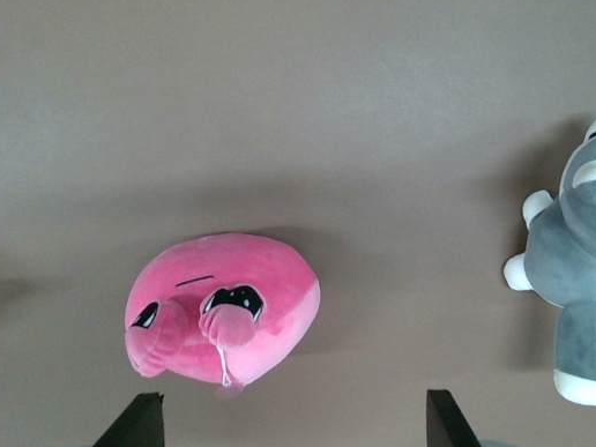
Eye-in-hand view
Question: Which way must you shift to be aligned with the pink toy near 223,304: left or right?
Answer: left

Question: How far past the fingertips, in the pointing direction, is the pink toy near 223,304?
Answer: 17.2 centimetres

